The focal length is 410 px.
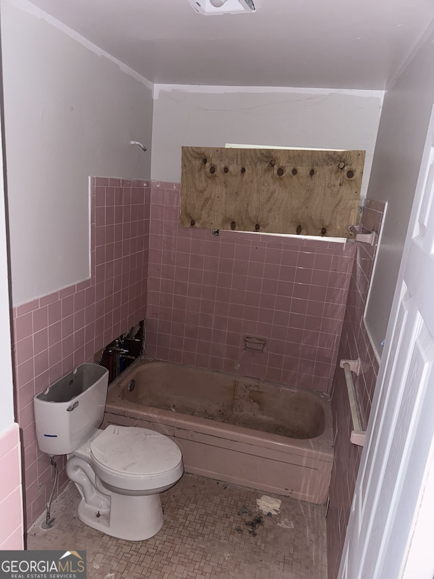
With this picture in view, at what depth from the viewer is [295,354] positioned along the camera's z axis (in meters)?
3.03

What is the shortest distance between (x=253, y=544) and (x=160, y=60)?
106 inches

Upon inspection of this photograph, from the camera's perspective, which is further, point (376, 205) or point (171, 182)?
point (171, 182)

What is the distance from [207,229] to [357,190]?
1067 mm

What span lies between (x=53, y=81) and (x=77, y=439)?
1.74m

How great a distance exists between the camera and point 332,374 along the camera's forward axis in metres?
3.00

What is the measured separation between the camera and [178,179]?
2.98m

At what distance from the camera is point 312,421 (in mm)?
2926

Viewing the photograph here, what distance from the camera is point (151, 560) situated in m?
2.03

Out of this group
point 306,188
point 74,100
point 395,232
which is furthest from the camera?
point 306,188

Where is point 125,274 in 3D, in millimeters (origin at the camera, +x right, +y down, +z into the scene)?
(-638, -101, 2818)

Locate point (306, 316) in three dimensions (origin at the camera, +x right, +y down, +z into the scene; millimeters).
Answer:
(652, 199, 2947)

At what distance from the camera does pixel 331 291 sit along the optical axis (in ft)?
9.40

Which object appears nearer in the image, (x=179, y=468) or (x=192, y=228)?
(x=179, y=468)

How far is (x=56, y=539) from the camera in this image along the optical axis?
2.07 metres

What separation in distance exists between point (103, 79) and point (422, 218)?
1.97 metres

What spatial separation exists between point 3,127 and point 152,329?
1994 mm

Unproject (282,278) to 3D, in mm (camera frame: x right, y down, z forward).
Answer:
(473, -81, 2936)

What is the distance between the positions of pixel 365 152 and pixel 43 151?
194 cm

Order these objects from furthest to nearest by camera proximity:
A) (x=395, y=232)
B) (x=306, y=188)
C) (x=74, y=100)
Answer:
1. (x=306, y=188)
2. (x=74, y=100)
3. (x=395, y=232)

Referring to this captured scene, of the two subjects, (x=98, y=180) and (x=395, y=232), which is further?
(x=98, y=180)

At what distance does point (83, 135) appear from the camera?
2125 millimetres

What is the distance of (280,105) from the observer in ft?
8.86
